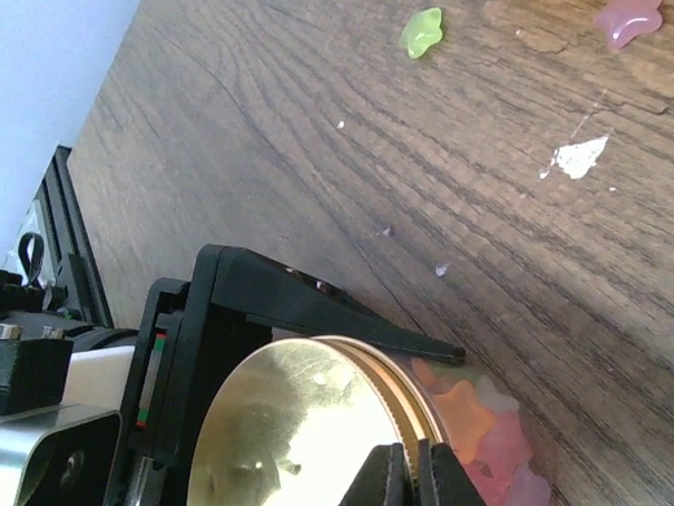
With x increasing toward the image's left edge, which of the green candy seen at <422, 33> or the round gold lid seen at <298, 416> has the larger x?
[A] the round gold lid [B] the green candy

[A] the round gold lid

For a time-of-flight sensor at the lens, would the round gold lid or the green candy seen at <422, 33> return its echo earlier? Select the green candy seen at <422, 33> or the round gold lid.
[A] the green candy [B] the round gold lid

[B] the round gold lid

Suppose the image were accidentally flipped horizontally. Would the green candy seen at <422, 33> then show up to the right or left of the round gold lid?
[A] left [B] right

[A] left

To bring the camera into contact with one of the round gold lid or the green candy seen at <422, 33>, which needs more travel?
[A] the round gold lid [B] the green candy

[B] the green candy

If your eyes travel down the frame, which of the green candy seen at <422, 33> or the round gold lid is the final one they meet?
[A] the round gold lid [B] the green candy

[A] the round gold lid

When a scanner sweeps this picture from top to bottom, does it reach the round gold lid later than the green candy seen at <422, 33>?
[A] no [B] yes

[B] yes

